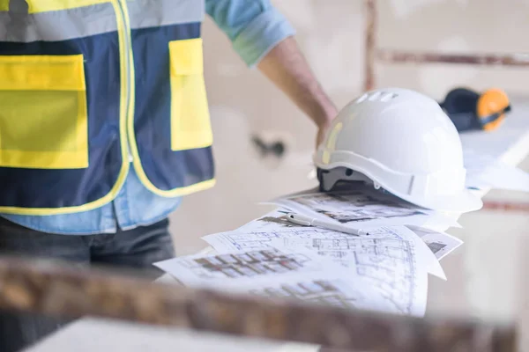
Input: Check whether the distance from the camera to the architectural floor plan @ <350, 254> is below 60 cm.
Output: no
